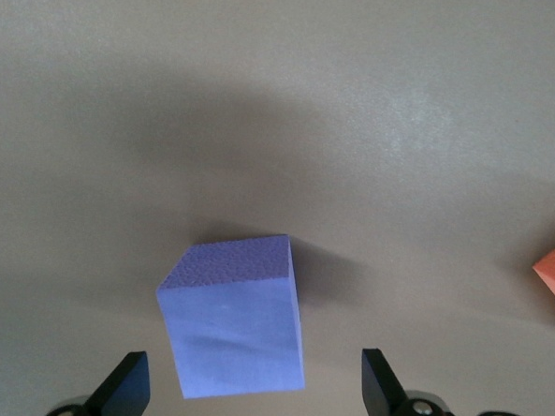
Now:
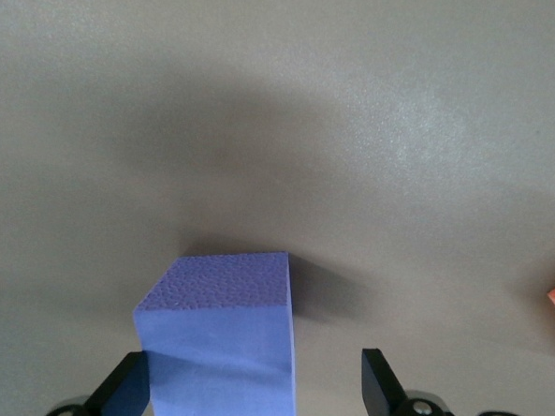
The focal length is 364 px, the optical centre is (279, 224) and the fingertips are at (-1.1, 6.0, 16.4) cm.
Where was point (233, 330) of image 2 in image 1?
[245, 303]
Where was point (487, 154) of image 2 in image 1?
[472, 142]
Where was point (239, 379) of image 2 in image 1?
[251, 346]
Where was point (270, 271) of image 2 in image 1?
[274, 251]
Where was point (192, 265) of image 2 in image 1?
[203, 251]
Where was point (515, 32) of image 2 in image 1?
[492, 32]
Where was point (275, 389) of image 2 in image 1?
[284, 353]
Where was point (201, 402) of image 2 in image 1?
[220, 368]
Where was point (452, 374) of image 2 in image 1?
[449, 343]
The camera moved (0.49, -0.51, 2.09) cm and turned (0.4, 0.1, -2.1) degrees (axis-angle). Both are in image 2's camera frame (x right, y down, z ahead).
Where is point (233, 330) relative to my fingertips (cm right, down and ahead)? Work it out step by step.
Match in image 1: (245, 303)
Lens distortion: small
Without the rotation = (245, 303) rotated by (-0.4, -0.1, 2.1) degrees = (241, 304)
Parallax in y = 304 − 330 = -26 px
Pixels from centre = 304 − 224 = 80 px
Depth = (focal length × move down − pixels from centre × move ahead) ÷ parallax = (364 × (-0.51) − 80 × 2.09) ÷ (-26) = (-185.64 − 167.2) ÷ (-26) = -352.84 ÷ (-26) = 13.6 cm
Right of the camera = (x − centre x) × depth ÷ focal length = (233 − 279) × 13.6 ÷ 364 = -1.7 cm
Down from the camera = (y − centre y) × depth ÷ focal length = (330 − 224) × 13.6 ÷ 364 = 4.0 cm
From the fingertips = (right, down, depth) − fingertips = (-1.7, 4.0, 13.6) − (-1.1, 6.0, 16.4) = (-0.6, -2.0, -2.8) cm
If I closed now, would that point be between the fingertips? no
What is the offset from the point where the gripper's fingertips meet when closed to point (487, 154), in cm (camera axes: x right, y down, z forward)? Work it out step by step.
Match in image 1: (472, 142)
Lens distortion: small
Without the rotation = (472, 142) rotated by (-0.4, -0.1, 2.1) degrees = (474, 152)
Parallax in x = 474 − 487 = -13 px
Pixels from centre = 474 − 279 = 195 px
Depth = (focal length × move right − pixels from centre × move ahead) ÷ parallax = (364 × 0.49 − 195 × 2.09) ÷ (-13) = (178.36 − 407.55) ÷ (-13) = -229.19 ÷ (-13) = 17.6 cm
Right of the camera = (x − centre x) × depth ÷ focal length = (487 − 279) × 17.6 ÷ 364 = 10.1 cm
Down from the camera = (y − centre y) × depth ÷ focal length = (154 − 224) × 17.6 ÷ 364 = -3.4 cm
From the fingertips = (right, down, depth) − fingertips = (10.1, -3.4, 17.6) − (-1.1, 6.0, 16.4) = (11.2, -9.4, 1.2) cm
If I closed now, would that point be between the fingertips? no
